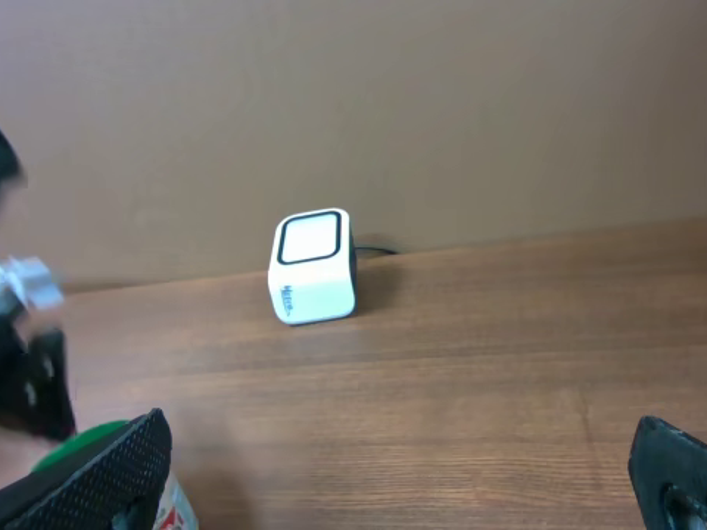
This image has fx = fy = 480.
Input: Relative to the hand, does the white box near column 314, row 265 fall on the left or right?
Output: left
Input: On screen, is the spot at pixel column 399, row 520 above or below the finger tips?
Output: below
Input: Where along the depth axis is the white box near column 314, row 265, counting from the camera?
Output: approx. 50.6 cm
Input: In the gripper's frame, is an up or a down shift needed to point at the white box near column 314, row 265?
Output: down
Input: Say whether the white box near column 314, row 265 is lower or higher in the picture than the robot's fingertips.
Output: higher
